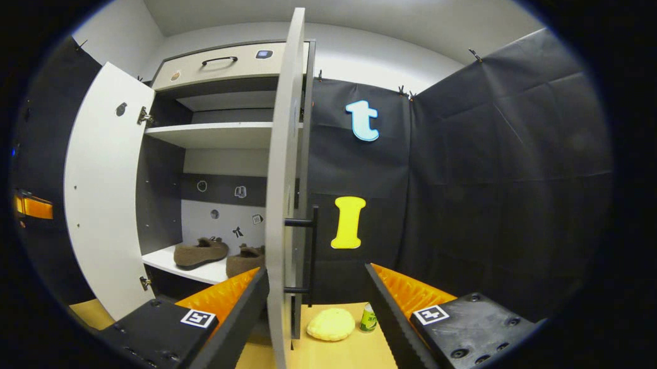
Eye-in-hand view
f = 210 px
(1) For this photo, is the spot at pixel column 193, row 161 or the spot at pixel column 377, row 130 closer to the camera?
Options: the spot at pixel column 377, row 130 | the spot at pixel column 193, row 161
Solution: the spot at pixel column 193, row 161
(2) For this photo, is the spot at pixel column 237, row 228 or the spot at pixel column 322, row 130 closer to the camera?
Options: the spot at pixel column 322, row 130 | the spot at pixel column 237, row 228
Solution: the spot at pixel column 237, row 228
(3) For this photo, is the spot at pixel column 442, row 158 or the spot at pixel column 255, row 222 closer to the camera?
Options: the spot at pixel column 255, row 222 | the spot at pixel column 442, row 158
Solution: the spot at pixel column 255, row 222
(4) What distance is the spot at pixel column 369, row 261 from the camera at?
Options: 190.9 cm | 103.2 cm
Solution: 103.2 cm
